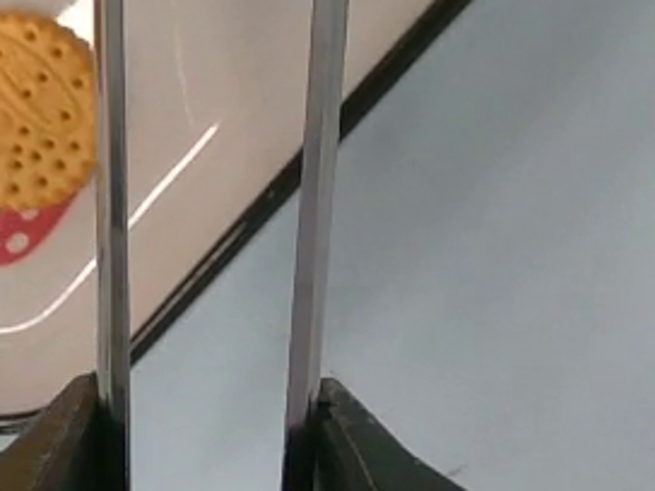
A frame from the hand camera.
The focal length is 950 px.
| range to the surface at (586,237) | 25 cm |
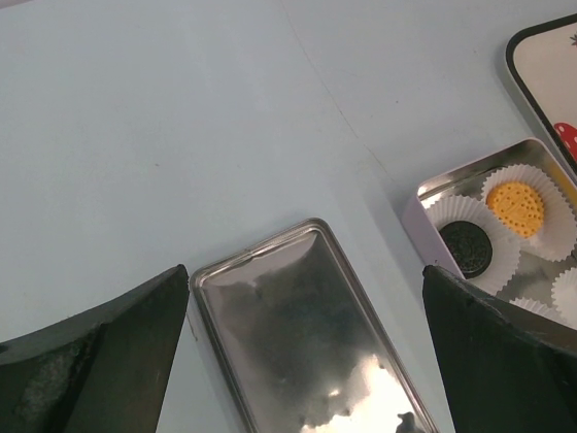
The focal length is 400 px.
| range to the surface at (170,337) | 13 cm |
